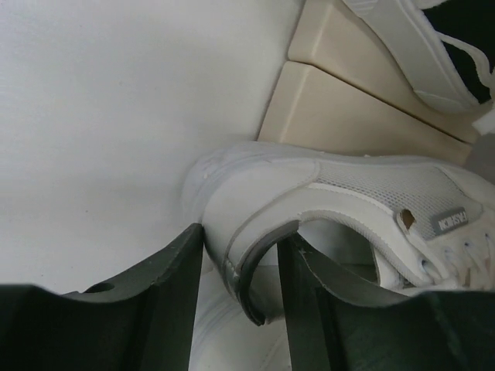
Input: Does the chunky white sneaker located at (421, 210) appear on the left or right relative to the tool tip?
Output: The answer is right.
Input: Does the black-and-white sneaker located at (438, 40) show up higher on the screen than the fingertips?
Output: Yes.
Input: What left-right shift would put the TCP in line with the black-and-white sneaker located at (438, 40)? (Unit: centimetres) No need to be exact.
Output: 10 centimetres to the right or so.
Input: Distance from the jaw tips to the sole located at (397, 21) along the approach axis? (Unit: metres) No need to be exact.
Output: 0.08 metres.
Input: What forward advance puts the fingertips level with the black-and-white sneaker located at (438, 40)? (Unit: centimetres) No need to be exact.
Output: 7 centimetres ahead.
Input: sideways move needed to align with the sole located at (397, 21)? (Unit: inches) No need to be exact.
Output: For the sole located at (397, 21): 3 inches to the right.
